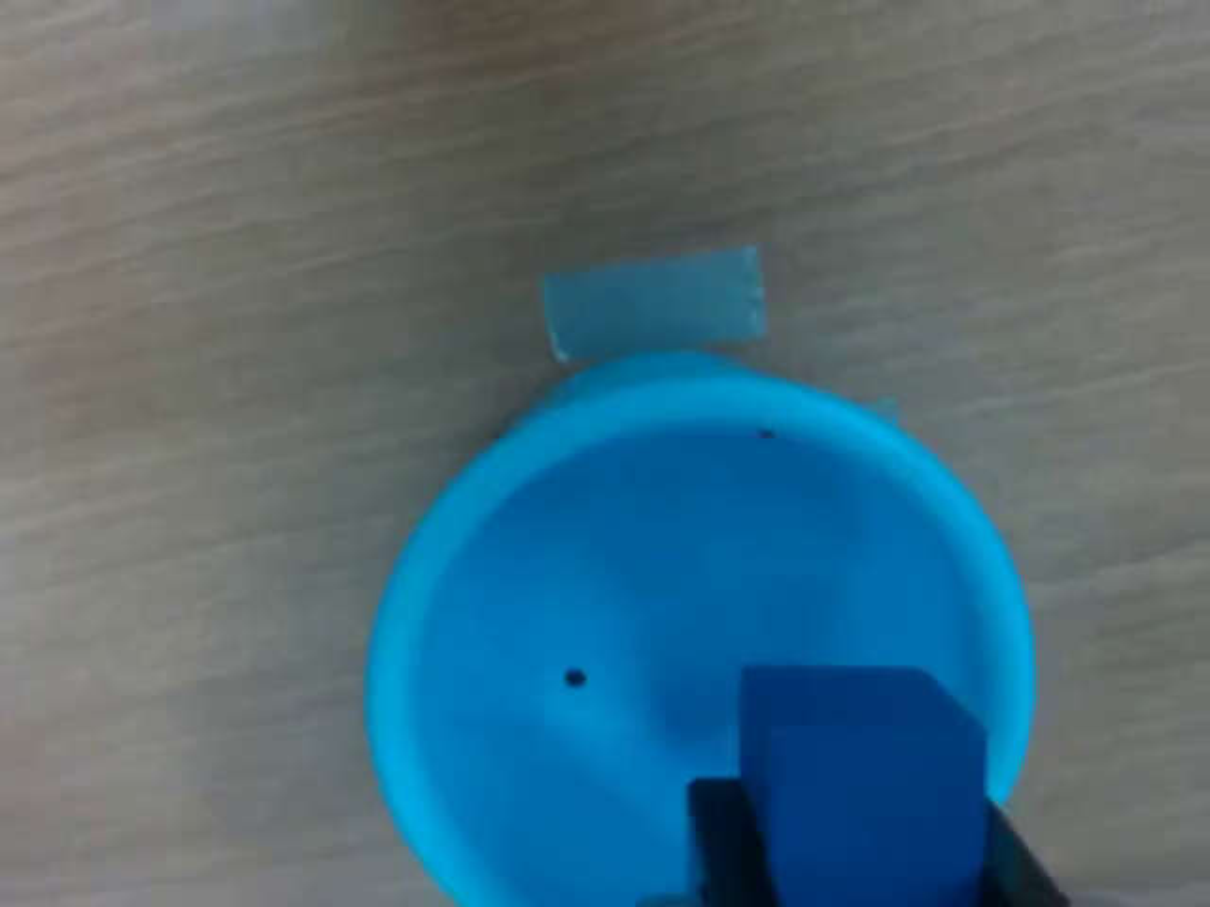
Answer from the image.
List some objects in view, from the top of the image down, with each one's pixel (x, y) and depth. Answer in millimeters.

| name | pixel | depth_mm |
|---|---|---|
| clear tape piece | [687, 301] | 233 |
| blue bowl | [562, 641] | 245 |

